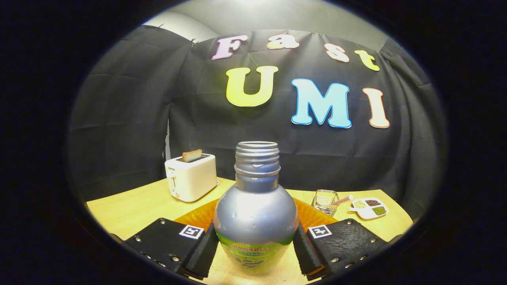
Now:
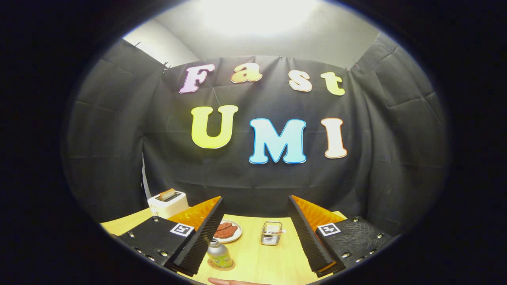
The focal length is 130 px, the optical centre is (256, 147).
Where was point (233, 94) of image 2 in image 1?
[271, 57]
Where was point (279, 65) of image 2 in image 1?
[314, 39]
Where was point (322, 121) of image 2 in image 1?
[364, 89]
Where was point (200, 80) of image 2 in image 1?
[234, 48]
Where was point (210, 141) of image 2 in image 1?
[248, 98]
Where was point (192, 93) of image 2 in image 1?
[226, 58]
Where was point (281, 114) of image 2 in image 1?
[323, 78]
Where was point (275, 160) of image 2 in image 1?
[320, 121]
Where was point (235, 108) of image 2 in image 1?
[275, 68]
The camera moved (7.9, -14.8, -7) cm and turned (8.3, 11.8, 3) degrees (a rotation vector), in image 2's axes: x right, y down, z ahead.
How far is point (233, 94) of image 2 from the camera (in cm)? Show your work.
Same point in image 1: (271, 57)
Lens distortion: too large to triangulate
Estimated depth ≈ 77.6 cm
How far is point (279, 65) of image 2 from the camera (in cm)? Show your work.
Same point in image 1: (314, 39)
Lens distortion: too large to triangulate
Estimated depth ≈ 78.4 cm
